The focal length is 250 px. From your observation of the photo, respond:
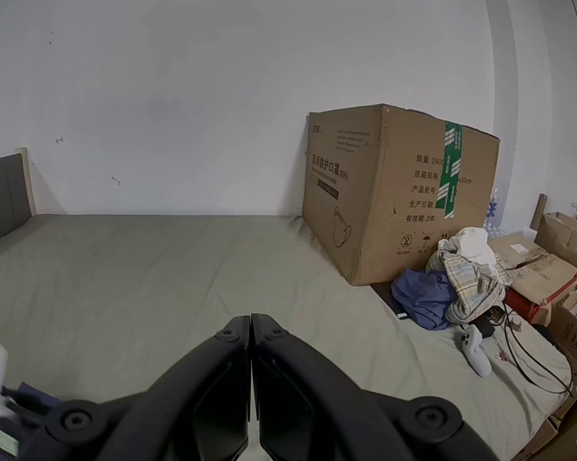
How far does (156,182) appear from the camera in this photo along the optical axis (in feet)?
3.411

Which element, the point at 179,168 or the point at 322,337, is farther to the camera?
the point at 179,168

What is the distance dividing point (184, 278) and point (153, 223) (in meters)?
0.463

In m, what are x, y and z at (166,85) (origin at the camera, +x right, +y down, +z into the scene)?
(-0.524, -0.634, 0.881)

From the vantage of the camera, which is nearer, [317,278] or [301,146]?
[317,278]

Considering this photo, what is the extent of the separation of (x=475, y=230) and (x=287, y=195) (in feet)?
2.739

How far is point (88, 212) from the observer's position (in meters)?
1.005

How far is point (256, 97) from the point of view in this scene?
99.6 cm

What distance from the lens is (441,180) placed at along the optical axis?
24.92 inches

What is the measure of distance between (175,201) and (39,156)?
83.8cm

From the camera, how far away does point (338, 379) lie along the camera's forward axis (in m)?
0.067

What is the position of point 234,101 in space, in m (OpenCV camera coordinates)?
(-0.229, -0.566, 0.983)

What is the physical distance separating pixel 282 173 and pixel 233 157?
24.4cm

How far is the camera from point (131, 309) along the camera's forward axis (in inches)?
19.43

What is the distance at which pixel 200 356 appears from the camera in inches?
2.87

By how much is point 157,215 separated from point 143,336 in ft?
2.677

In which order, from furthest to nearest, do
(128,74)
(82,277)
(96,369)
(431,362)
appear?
(128,74)
(82,277)
(431,362)
(96,369)

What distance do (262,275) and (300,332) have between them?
0.237 metres

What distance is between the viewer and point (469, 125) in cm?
129.2

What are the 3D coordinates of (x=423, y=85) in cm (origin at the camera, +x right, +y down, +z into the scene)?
(78.8, -78.1, 112.9)

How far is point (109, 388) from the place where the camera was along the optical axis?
0.300 metres

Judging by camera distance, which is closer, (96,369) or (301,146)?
(96,369)

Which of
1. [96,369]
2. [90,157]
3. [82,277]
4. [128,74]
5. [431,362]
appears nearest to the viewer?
[96,369]
